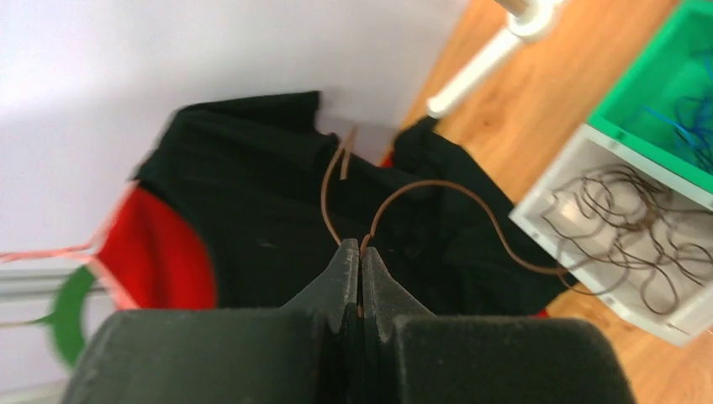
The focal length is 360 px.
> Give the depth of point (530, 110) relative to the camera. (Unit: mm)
473
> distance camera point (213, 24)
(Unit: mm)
418
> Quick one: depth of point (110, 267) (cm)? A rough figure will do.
32
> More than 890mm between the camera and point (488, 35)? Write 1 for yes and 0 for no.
0
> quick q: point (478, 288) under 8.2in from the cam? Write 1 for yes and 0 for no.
0
